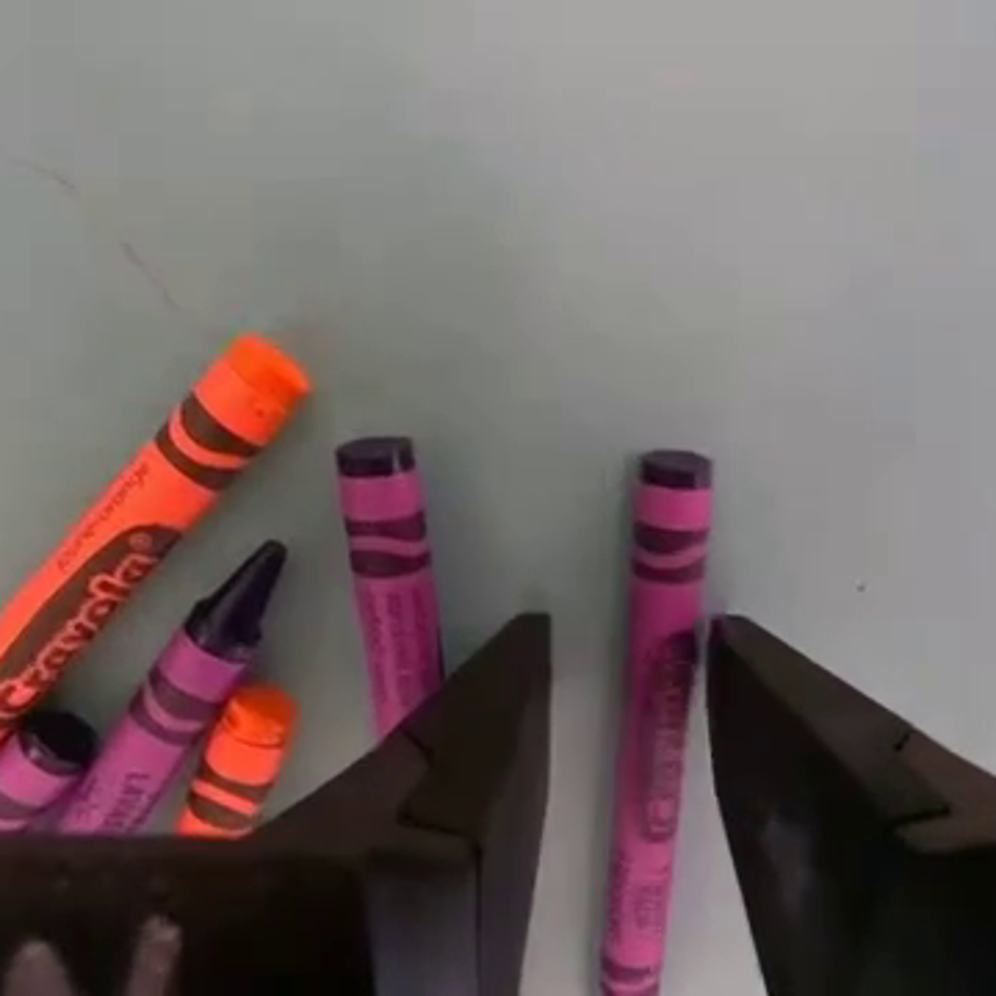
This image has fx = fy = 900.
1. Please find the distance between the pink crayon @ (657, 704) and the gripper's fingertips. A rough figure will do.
8 mm
